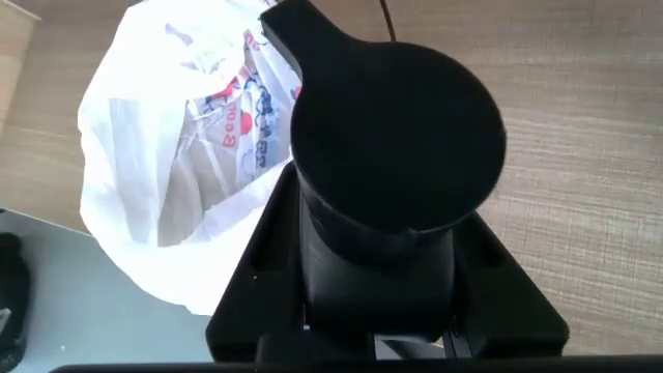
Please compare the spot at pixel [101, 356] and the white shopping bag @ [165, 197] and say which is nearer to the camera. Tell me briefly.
It looks like the white shopping bag @ [165, 197] is nearer.
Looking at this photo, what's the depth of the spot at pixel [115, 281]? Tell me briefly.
The depth is 1.391 m.
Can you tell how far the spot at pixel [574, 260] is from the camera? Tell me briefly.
Around 0.261 m.
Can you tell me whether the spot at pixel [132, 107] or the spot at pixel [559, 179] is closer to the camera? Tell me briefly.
The spot at pixel [559, 179], I think.
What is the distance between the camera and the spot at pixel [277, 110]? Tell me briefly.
0.391 m.
